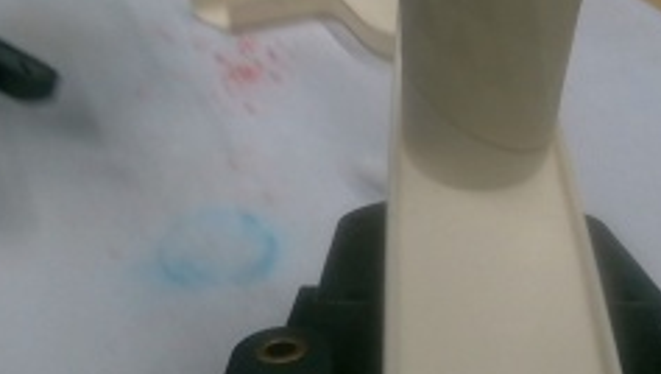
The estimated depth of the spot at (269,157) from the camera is 313 millimetres.
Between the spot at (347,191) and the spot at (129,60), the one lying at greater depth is the spot at (129,60).
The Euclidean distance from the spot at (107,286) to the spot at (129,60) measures 160 millimetres.
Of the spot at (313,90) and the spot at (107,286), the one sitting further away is the spot at (313,90).
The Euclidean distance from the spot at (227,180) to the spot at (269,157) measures 25 millimetres.
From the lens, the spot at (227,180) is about 300 millimetres away.
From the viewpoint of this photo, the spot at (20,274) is 258 millimetres away.
